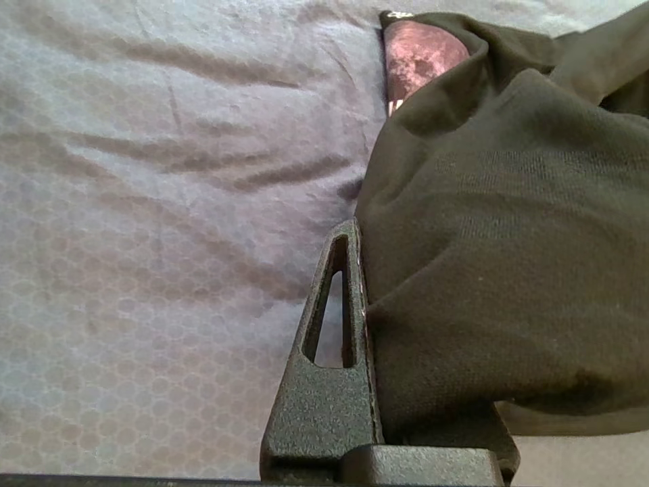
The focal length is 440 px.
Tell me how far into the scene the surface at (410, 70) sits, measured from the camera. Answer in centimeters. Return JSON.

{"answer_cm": 26.1}

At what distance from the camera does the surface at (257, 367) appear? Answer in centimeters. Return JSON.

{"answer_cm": 20.5}

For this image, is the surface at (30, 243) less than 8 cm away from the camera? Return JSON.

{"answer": false}

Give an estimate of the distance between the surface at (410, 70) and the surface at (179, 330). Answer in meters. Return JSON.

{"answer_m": 0.194}

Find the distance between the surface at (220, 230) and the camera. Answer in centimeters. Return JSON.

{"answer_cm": 22.2}

